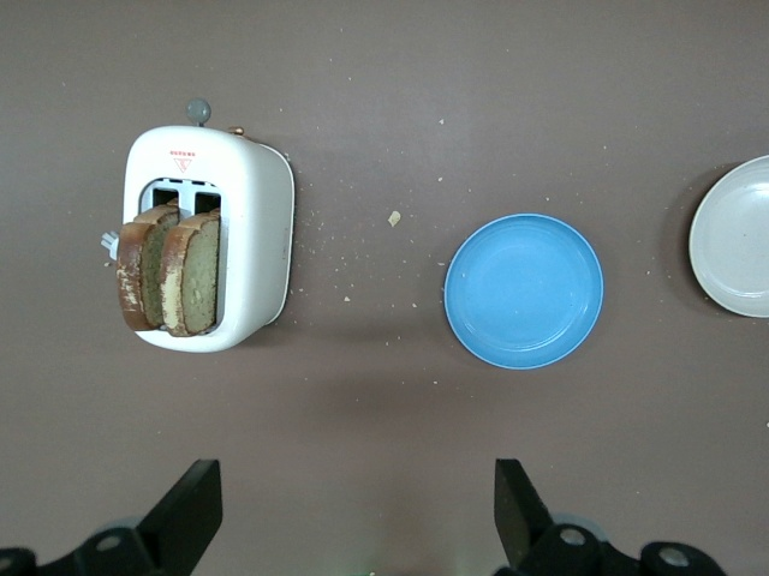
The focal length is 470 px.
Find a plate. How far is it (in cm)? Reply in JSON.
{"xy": [524, 279], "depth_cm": 59.5}
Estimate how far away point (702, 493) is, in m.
0.639
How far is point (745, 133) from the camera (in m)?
0.556
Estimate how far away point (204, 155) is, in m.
0.433
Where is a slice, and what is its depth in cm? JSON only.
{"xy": [190, 249], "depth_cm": 38.9}
